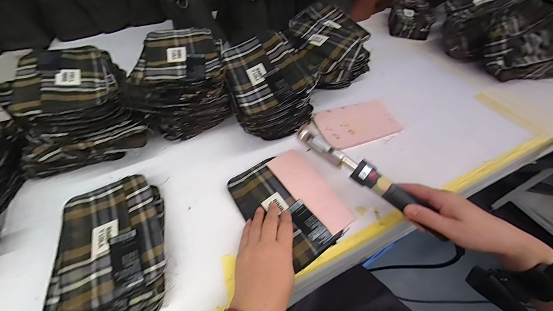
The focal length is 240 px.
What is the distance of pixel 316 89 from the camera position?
593mm

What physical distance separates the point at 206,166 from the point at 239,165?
0.215 ft

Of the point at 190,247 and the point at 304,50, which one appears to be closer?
the point at 190,247

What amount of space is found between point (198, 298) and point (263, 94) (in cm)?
34.3

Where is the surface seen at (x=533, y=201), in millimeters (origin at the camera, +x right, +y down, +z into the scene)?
(1190, 215, 1097)

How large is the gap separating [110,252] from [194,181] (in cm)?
16.5

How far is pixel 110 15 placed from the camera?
2.551ft

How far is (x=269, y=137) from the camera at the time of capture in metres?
0.503

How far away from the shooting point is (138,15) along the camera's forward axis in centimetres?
80.8

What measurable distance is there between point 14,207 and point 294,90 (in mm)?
533

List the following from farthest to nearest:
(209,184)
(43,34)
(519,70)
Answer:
(43,34)
(519,70)
(209,184)

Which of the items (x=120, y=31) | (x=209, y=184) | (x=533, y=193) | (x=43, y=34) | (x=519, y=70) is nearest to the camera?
(x=209, y=184)

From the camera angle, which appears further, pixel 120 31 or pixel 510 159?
pixel 120 31

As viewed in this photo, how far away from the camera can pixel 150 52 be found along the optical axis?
17.84 inches

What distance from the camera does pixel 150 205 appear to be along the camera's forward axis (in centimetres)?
39.3

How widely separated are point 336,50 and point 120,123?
1.523ft

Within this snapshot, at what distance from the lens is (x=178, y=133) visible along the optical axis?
1.604ft

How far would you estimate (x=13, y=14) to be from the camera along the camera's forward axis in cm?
64.4

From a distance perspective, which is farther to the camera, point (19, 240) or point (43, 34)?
point (43, 34)

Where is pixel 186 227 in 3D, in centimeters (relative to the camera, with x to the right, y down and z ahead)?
(-15.0, 12.1, 39.4)

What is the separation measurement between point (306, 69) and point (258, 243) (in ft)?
1.032

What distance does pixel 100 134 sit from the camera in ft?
1.298

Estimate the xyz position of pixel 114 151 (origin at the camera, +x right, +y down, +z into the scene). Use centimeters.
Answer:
(-28.3, -0.8, 41.4)
